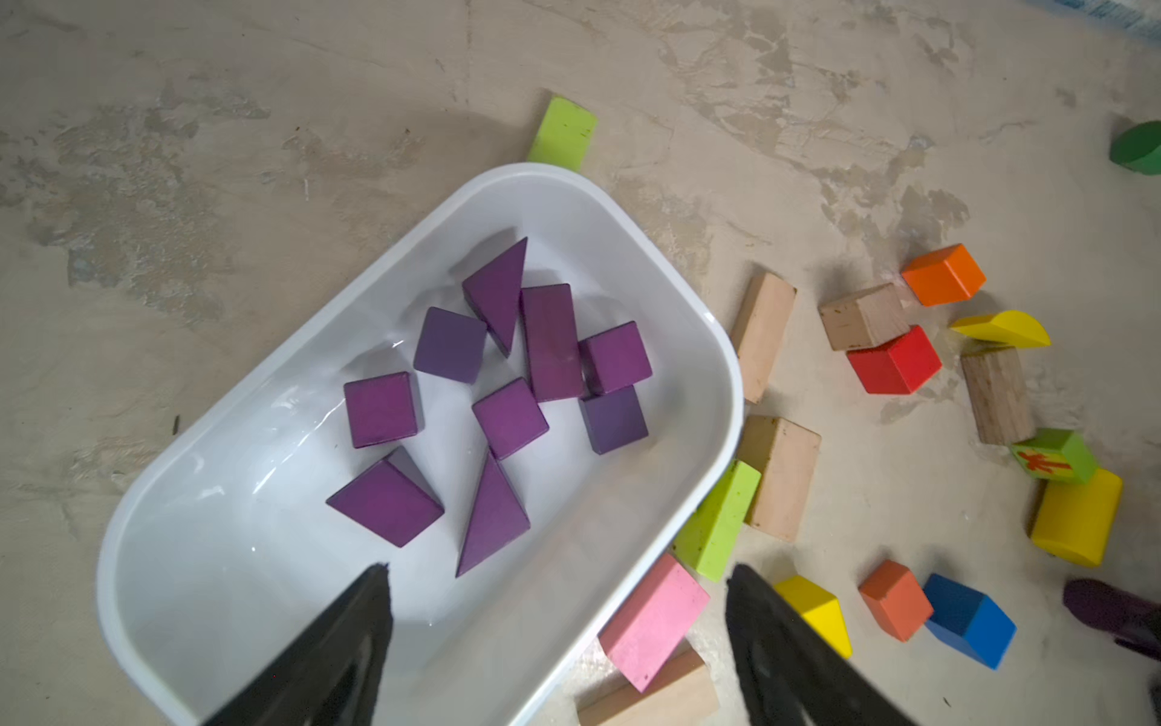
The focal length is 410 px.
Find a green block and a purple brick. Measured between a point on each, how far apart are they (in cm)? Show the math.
Green block: at (703, 546), depth ≈ 21.5 cm
Purple brick: at (546, 304), depth ≈ 22.1 cm
Difference across the image ≈ 14.7 cm
Depth difference = 22.1 − 21.5 = 0.6 cm
Distance = √(difference across the image² + depth difference²) = √(14.7² + 0.6²) = 14.7 cm
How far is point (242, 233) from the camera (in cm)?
21.5
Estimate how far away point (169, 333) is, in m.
0.20
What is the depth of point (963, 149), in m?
0.30
